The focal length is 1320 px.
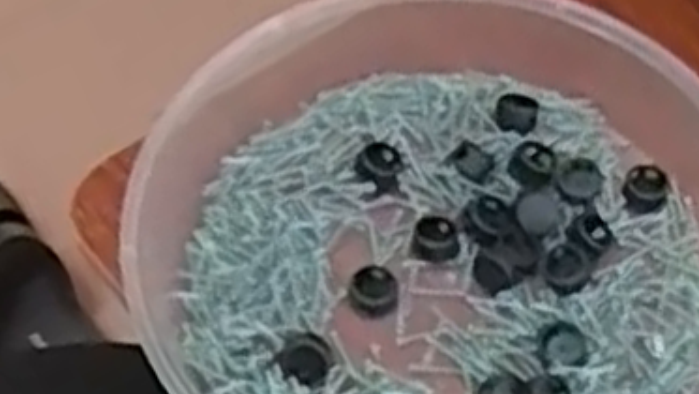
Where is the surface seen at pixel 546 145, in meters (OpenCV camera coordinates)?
(0.079, -0.021, 0.528)

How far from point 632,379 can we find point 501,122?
126mm

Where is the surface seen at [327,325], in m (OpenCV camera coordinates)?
(-0.008, 0.046, 0.477)

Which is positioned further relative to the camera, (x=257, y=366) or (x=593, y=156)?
(x=593, y=156)

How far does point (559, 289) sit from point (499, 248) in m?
0.028

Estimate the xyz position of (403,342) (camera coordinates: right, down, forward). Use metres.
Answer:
(0.020, 0.052, 0.476)

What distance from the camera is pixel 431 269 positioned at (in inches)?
19.51

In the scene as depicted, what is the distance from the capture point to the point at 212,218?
50.2cm

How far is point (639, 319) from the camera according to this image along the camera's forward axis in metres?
0.480

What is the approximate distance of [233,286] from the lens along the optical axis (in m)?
0.483

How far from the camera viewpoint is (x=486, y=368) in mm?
466

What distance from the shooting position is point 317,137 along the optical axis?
0.529m

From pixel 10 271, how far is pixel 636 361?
26.27 inches

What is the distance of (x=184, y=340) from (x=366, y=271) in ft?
0.233

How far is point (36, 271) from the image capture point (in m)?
1.037

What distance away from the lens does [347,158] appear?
0.522 m

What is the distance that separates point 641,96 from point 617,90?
12 millimetres

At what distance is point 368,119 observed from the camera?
537mm

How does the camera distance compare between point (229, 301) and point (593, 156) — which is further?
point (593, 156)

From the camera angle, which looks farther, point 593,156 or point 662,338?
point 593,156
